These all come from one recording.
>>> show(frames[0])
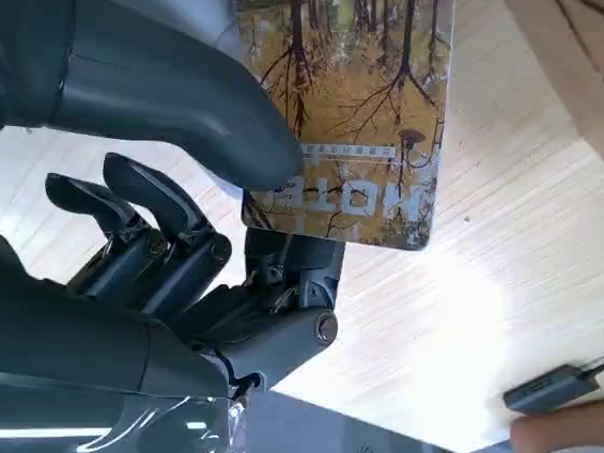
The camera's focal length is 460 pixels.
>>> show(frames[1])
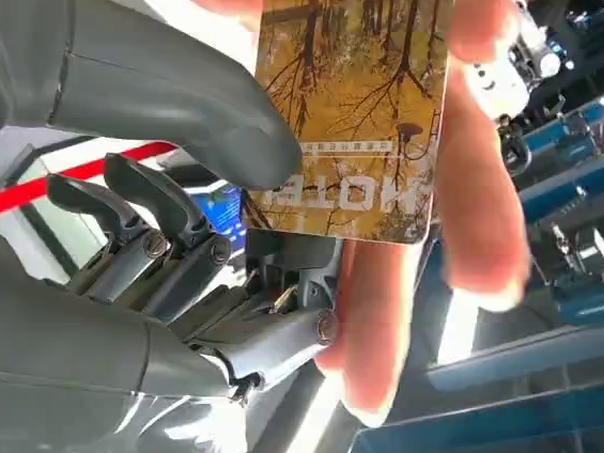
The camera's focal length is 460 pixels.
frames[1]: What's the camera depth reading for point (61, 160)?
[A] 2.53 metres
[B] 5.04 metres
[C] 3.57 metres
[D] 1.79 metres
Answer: [C] 3.57 metres
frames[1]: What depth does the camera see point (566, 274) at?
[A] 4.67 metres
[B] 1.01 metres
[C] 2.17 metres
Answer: [C] 2.17 metres
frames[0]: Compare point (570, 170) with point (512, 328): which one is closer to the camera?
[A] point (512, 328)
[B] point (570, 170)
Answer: [B] point (570, 170)
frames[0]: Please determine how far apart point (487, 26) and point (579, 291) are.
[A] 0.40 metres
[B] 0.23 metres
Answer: [B] 0.23 metres
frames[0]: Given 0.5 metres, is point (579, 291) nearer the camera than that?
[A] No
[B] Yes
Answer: [B] Yes
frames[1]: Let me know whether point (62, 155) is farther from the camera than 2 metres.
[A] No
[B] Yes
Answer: [B] Yes
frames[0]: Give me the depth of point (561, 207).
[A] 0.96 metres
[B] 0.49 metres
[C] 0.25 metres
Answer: [C] 0.25 metres
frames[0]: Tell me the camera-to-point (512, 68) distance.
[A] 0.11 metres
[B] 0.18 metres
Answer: [B] 0.18 metres
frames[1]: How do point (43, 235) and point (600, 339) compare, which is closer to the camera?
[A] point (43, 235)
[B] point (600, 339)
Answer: [B] point (600, 339)
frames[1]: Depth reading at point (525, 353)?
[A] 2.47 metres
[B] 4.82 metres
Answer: [A] 2.47 metres
